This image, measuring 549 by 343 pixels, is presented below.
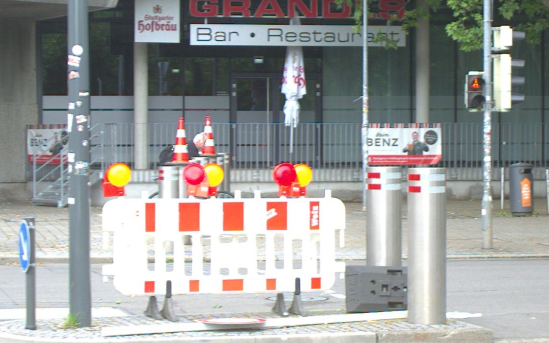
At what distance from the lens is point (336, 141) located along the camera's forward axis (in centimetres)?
4490

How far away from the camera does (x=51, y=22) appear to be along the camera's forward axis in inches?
1704

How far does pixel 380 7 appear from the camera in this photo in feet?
121

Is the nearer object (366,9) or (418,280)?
(418,280)

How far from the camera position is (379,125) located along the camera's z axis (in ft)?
133

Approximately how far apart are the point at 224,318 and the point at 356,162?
85.8 feet

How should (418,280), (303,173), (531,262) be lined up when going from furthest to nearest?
(303,173) → (531,262) → (418,280)

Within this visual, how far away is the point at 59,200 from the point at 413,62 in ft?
37.4

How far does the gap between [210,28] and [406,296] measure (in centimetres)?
2707

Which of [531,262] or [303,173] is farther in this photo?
[303,173]

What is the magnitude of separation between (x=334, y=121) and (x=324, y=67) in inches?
104

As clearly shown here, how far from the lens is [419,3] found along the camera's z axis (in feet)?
139

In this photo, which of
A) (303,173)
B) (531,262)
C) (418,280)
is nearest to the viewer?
(418,280)

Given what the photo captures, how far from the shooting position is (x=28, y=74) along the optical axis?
140ft

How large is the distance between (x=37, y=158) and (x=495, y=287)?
82.1ft

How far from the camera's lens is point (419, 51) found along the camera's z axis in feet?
150

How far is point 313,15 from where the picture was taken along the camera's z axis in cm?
4240

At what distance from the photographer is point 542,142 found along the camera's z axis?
151 ft

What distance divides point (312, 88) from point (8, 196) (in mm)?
8199

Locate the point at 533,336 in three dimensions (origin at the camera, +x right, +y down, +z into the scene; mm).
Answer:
(2174, 1382, 14050)

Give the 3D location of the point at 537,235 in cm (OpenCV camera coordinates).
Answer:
(462, 113, 2956)

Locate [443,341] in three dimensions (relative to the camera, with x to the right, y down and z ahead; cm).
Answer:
(135, 135, 1335)

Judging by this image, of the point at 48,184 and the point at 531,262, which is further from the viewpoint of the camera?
the point at 48,184
